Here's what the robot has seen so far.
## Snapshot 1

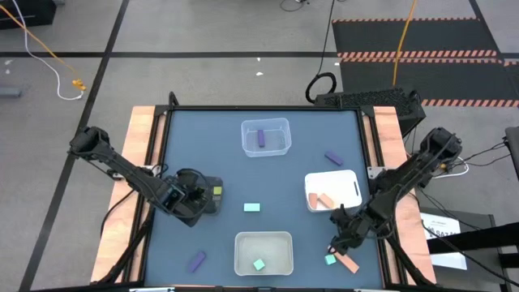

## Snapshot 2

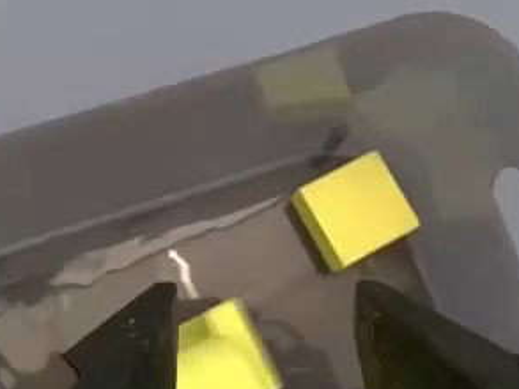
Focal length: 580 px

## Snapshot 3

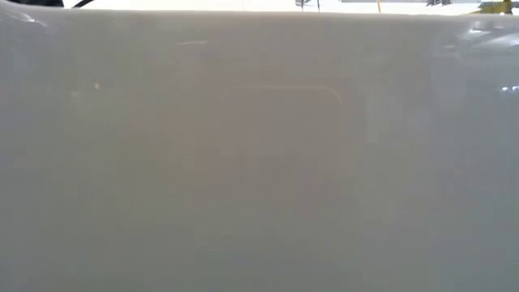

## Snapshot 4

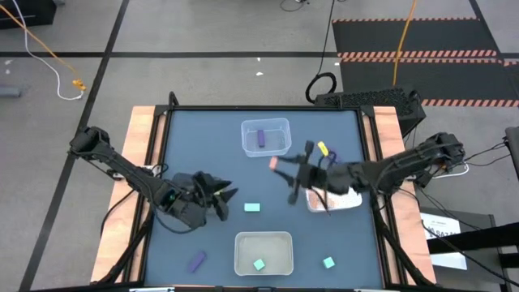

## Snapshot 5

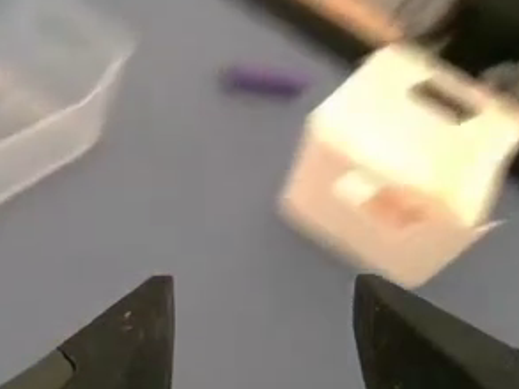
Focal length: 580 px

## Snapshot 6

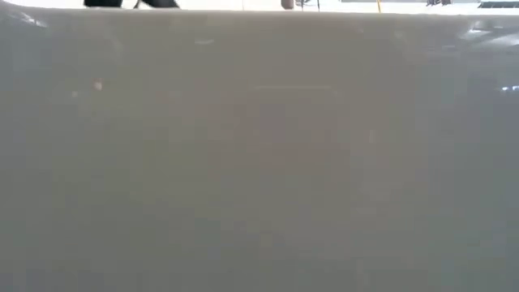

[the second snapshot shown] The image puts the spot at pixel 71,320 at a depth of 19.1 centimeters.
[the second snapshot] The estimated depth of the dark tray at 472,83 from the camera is 15.9 centimeters.
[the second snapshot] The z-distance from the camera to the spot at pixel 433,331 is 8.1 centimeters.
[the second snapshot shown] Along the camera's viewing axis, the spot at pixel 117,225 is 20.0 centimeters out.
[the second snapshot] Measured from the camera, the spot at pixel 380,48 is 15.8 centimeters away.
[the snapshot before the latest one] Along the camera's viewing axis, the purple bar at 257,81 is 54.6 centimeters out.
